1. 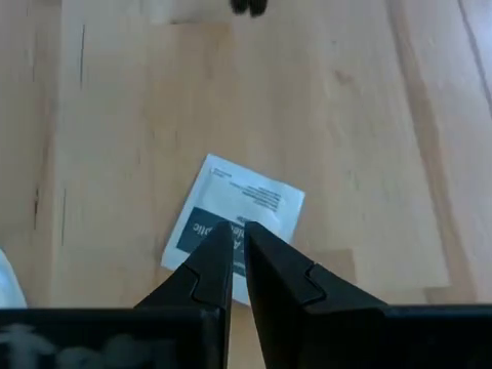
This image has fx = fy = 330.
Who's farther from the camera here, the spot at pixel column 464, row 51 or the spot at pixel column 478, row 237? the spot at pixel column 464, row 51
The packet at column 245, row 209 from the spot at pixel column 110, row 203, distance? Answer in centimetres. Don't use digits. six centimetres
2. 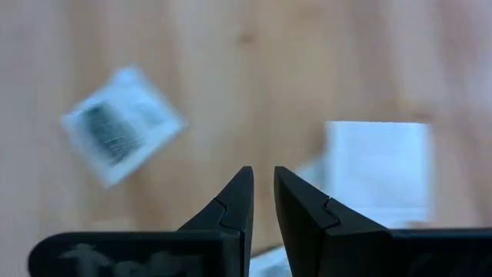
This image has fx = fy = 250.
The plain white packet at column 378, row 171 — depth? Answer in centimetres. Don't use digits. fifteen centimetres
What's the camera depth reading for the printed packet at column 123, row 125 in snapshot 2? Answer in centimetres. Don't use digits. fifteen centimetres
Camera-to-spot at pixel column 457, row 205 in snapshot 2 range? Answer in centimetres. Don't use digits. fifteen centimetres
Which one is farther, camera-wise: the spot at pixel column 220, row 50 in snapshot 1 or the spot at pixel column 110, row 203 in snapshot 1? the spot at pixel column 220, row 50 in snapshot 1
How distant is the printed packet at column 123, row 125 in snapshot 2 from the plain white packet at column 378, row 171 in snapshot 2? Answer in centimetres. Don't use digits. sixteen centimetres
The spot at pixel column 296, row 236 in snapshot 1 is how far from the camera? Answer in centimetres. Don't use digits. fifteen centimetres
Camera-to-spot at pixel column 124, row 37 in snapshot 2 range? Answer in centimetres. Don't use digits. fifteen centimetres
